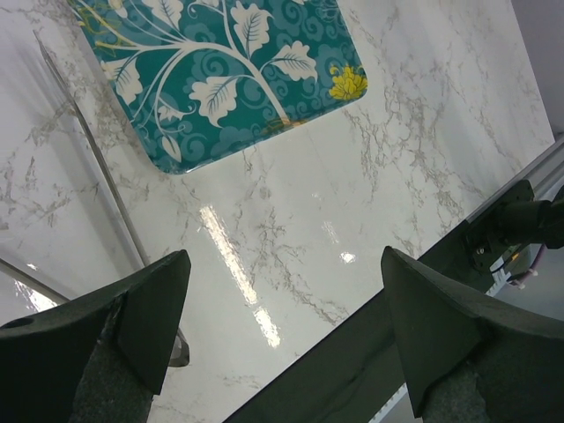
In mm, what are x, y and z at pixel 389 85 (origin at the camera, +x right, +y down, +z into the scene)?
(131, -164, 444)

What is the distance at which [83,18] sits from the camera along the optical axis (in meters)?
0.277

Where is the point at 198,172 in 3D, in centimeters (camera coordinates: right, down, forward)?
(-8.2, -3.7, 31.9)

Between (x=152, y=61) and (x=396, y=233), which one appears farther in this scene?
(x=396, y=233)

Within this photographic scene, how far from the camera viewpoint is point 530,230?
0.476 metres

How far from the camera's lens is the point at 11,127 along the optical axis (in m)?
0.254

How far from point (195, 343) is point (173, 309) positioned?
200mm

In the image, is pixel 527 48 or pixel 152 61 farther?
pixel 527 48

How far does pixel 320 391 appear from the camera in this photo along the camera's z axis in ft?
1.189

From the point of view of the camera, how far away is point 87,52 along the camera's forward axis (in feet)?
0.921

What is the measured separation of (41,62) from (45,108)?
0.121ft

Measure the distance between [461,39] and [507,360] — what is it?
59.2 centimetres

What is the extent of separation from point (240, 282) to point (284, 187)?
106 millimetres

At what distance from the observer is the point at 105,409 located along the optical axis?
0.083 metres

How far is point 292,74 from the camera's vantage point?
0.369m

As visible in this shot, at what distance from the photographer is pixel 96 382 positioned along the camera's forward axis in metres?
0.078

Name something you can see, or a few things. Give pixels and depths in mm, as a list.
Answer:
- tray [221, 71]: 331 mm

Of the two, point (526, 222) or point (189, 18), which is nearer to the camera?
point (189, 18)
